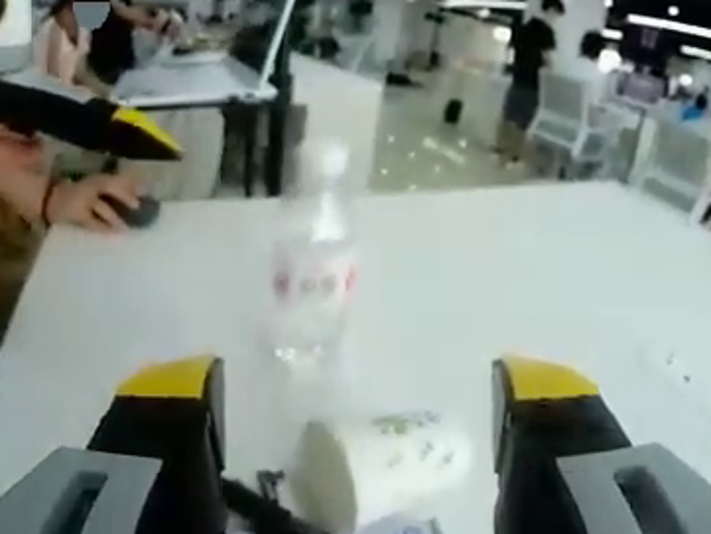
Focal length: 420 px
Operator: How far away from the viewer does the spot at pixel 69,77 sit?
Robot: The depth is 125.8 cm.
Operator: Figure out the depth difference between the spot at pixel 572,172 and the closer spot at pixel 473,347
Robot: Looks like 243.2 cm.
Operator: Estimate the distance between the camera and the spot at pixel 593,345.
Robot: 37.8 cm or so.
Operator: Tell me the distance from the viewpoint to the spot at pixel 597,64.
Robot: I'd estimate 240.7 cm.
